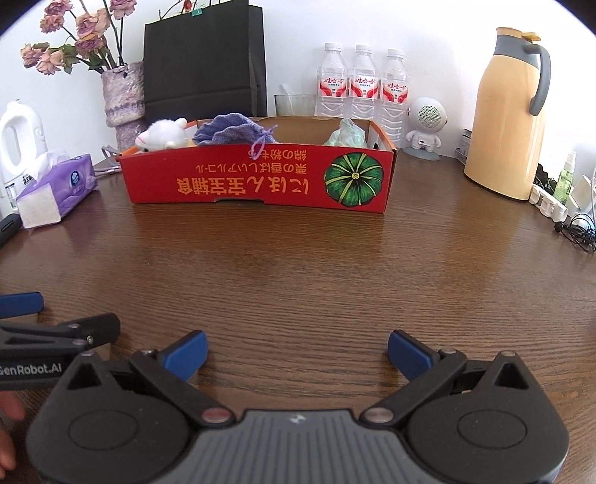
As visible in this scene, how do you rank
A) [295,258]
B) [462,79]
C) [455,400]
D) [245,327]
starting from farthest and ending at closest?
[462,79]
[295,258]
[245,327]
[455,400]

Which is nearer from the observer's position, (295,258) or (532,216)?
(295,258)

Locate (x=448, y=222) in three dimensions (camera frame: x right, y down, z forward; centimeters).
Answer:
(16.9, -5.2, 27.7)

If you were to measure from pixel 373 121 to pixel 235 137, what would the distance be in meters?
0.26

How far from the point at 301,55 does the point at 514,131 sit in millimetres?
438

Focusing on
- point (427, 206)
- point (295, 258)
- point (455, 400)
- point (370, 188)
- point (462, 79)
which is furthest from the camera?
point (462, 79)

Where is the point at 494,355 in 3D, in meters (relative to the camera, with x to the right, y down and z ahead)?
(0.127, 0.057, 0.140)

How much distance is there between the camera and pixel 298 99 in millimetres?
502

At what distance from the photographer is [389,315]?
173mm

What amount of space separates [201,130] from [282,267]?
169mm

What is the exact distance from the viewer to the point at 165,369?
72 mm

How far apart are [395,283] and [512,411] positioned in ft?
0.51

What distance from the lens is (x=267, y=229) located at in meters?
0.26

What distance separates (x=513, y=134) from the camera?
30.1cm

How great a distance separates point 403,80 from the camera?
1.387 ft

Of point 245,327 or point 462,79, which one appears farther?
point 462,79

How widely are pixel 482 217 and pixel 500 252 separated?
0.262 ft

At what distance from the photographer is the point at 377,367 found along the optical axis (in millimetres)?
143

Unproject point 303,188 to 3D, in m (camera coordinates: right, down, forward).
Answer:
(0.005, -0.082, 0.276)

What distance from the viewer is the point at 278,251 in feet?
0.75

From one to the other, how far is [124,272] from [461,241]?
0.32 metres

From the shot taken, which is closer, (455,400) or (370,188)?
(455,400)

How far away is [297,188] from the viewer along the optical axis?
27.7 centimetres
